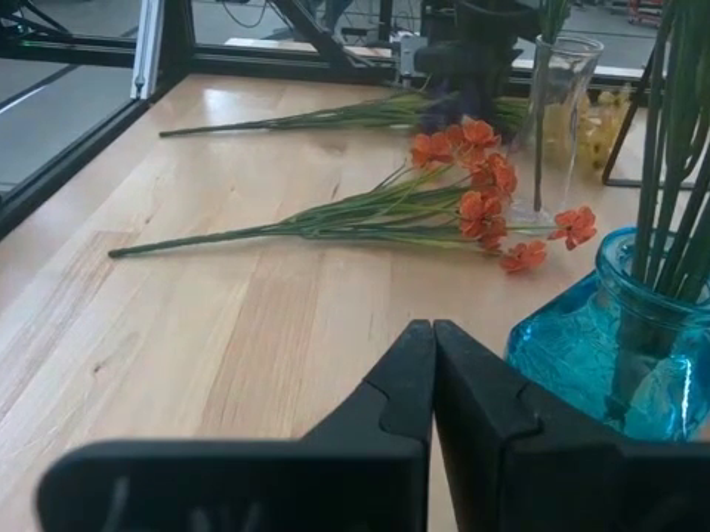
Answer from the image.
- The blue vase located at (x=672, y=348) — depth, in inches?
- 5.7in
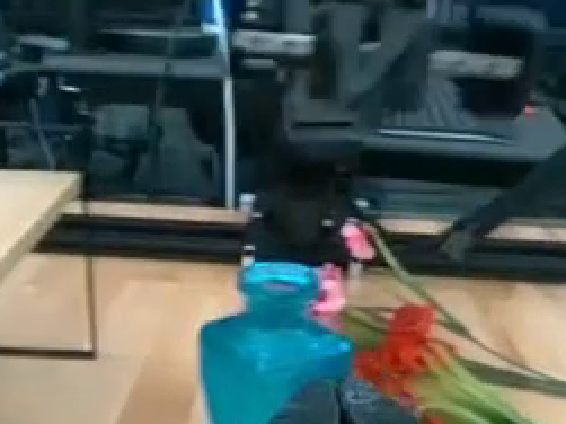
- Pixel (x=273, y=55) — depth, in inches?
- 18.3in
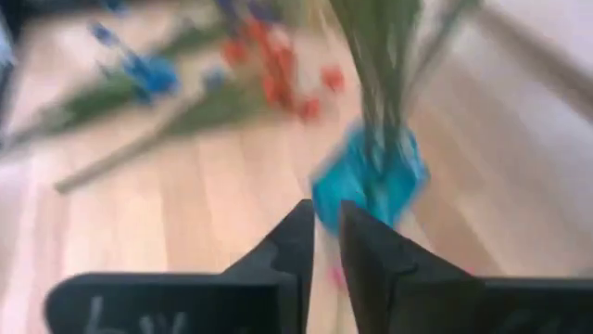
- The vase located at (x=365, y=186) — depth, in inches?
- 7.8in
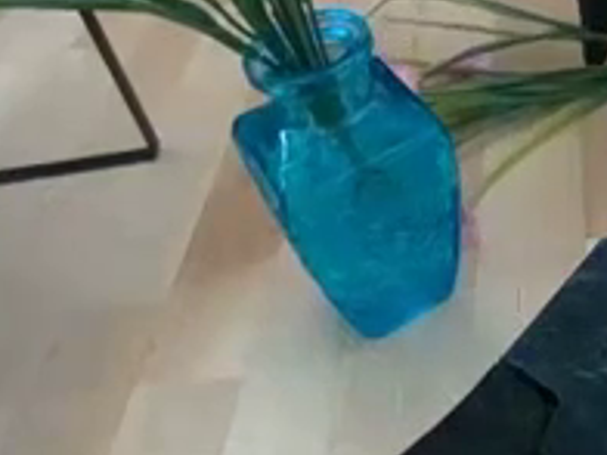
- Pixel (x=1, y=230) — depth, in inches?
- 22.1in
